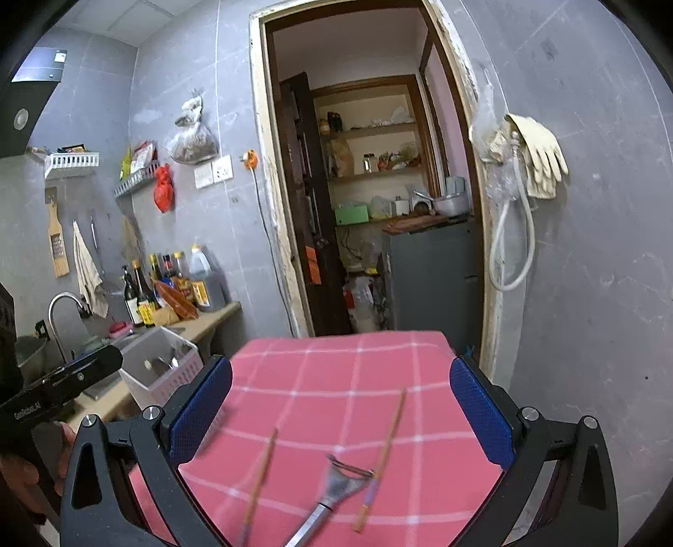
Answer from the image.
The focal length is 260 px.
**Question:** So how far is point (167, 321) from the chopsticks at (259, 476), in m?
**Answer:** roughly 0.759m

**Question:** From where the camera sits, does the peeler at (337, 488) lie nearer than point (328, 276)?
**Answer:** yes

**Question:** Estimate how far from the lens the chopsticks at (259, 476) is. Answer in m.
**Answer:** roughly 0.245m

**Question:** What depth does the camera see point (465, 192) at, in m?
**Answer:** roughly 1.195m

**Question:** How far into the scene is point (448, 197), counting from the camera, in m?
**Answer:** roughly 1.190m

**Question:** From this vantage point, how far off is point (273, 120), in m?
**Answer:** roughly 0.769m

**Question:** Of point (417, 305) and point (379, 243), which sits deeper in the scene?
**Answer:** point (379, 243)

